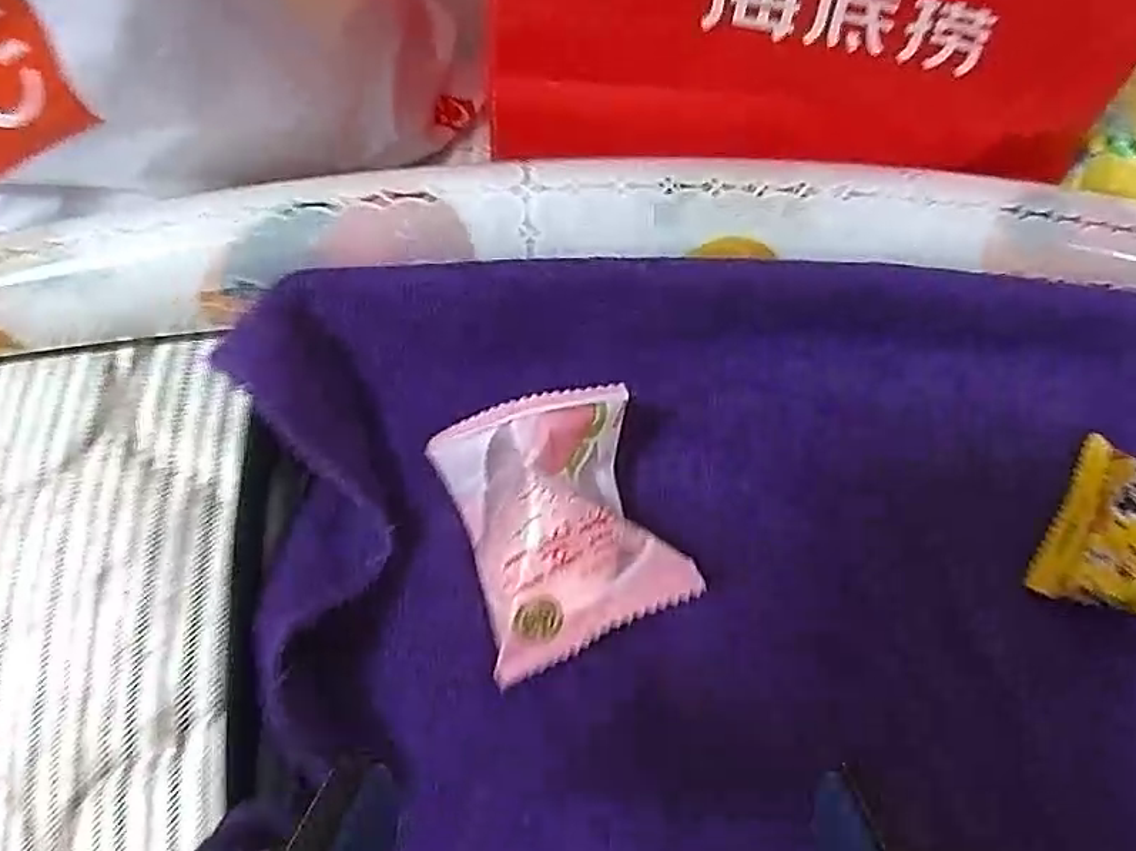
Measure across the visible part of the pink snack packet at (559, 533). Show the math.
Real size ≈ 6.3 cm
Opposite edges: (508, 404), (600, 633)
Apparent size = √((600 - 508)² + (633 - 404)²) = 247 px
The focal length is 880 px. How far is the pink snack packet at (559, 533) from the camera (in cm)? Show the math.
Depth = focal length × real size / apparent size = 880 × 6.3 / 247 = 22.4 cm
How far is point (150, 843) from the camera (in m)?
0.19
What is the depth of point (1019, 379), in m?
0.27
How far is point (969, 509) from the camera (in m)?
0.25
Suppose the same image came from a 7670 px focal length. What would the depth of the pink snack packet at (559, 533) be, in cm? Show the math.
Depth = focal length × real size / apparent size = 7670 × 6.3 / 247 = 195.6 cm
